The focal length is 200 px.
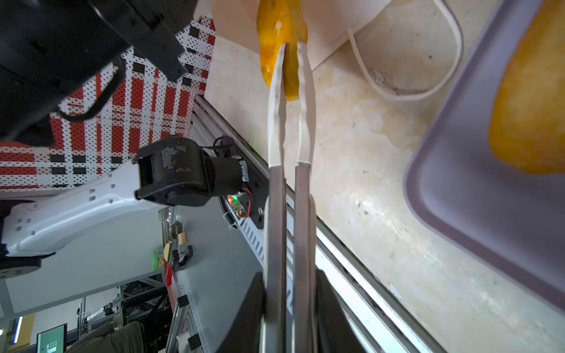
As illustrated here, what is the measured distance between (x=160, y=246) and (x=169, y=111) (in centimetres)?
50.7

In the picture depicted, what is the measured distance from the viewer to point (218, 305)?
1.446ft

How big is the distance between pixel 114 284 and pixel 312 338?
98.9cm

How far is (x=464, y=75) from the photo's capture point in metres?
0.143

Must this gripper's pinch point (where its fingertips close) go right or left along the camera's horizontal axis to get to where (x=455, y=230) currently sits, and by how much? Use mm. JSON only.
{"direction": "right", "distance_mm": 128}

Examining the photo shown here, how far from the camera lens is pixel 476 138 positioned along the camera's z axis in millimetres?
140

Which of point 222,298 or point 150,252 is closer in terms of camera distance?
point 222,298

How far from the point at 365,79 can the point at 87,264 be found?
918 millimetres

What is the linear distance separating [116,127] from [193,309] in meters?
0.492

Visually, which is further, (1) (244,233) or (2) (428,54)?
(1) (244,233)

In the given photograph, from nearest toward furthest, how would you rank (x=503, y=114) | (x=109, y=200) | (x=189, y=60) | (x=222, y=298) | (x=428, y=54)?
(x=503, y=114) → (x=428, y=54) → (x=109, y=200) → (x=222, y=298) → (x=189, y=60)

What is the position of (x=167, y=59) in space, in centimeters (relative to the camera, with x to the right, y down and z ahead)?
(-7.6, -6.8, 12.6)

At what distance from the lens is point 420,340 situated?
0.168 m

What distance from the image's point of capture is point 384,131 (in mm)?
187

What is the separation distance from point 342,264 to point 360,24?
0.788 ft

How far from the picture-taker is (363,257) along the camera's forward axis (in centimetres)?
20.3

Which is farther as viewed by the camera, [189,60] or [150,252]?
[150,252]

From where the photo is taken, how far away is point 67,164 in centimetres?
46.1

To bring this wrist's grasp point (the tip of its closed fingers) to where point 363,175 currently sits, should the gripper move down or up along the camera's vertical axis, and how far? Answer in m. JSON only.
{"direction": "up", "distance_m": 0.047}

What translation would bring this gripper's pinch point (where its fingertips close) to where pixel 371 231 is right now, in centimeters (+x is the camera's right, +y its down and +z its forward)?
(8.7, 0.4, 10.3)

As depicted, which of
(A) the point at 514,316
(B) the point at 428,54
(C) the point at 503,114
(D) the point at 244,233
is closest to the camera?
(C) the point at 503,114

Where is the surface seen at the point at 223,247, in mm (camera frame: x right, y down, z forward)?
(-134, 151, 424)

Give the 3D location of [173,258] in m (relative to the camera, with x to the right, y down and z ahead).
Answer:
(-0.311, 0.221, 0.544)

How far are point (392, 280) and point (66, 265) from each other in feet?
2.921

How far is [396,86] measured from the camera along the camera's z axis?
180 mm

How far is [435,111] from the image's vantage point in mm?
159

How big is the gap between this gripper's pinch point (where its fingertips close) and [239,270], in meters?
0.319
